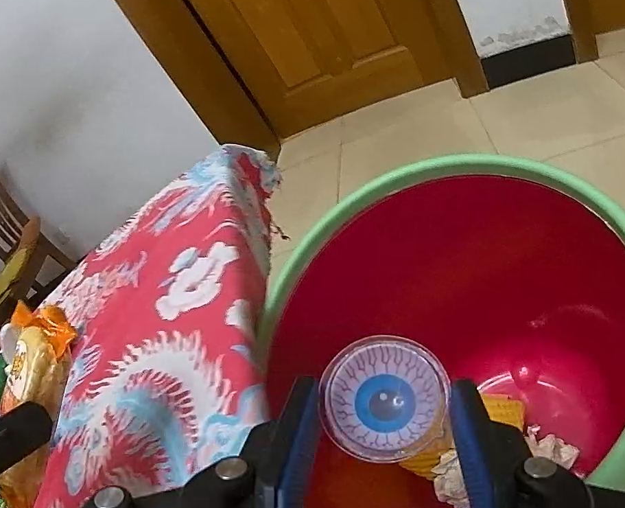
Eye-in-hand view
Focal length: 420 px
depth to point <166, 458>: 195 millimeters
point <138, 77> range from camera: 1383 millimeters
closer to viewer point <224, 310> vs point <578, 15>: Point <224, 310>
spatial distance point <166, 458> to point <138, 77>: 1525 millimeters
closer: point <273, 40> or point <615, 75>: Point <615, 75>
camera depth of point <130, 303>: 335 millimeters
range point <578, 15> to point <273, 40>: 1131 millimeters
